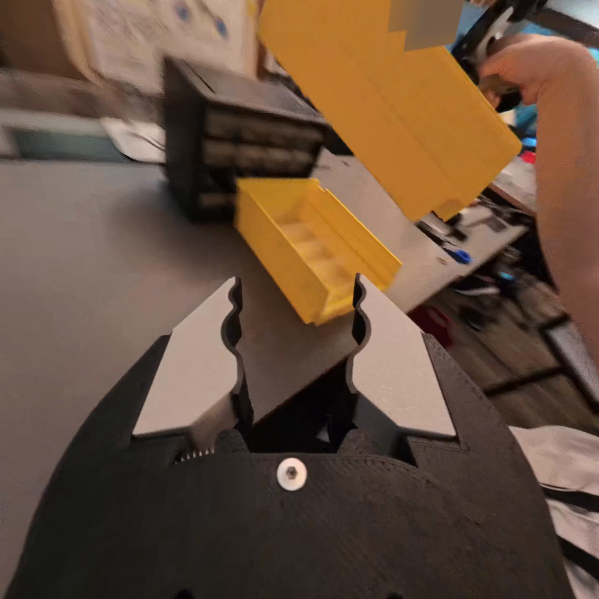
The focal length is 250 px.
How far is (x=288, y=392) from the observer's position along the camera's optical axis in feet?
1.149

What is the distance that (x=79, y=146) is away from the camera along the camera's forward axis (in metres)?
0.509

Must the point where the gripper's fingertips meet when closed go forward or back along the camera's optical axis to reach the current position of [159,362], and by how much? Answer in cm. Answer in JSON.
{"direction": "back", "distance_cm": 7.3}

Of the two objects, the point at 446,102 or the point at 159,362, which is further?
the point at 446,102

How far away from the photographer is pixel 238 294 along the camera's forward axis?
12.5 cm

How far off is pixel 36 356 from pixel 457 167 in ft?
1.539

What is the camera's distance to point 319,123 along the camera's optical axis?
0.473 m

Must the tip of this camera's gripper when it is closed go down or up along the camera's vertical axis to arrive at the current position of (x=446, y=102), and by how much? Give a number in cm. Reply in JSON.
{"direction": "up", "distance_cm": 15.6}

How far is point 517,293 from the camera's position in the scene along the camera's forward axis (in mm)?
2231

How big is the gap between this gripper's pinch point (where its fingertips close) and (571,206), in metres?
0.389

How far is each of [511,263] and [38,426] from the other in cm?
287.7

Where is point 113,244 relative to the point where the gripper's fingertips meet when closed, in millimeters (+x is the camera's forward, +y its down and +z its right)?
(242, -73, -292)

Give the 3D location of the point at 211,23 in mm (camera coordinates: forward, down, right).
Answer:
(485, -533, -170)

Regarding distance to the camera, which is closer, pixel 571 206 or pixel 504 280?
pixel 571 206

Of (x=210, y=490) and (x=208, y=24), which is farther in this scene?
(x=208, y=24)

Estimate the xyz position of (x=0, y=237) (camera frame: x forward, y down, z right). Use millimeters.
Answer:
(337, -83, -401)

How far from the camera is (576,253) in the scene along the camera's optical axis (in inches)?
12.50

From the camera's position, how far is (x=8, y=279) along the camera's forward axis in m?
0.310

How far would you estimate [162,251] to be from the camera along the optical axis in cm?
42.0

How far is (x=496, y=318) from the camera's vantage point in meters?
2.139

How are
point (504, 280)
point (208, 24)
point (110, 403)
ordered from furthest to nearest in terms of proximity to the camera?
1. point (504, 280)
2. point (208, 24)
3. point (110, 403)

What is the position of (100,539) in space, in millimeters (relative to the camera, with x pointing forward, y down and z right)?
(42, 40, -34)

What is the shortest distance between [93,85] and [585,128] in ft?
10.472

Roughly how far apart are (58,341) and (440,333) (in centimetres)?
151.9

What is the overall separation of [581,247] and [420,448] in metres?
0.423

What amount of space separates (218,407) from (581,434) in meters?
0.400

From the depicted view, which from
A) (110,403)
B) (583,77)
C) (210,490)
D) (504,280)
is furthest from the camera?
(504,280)
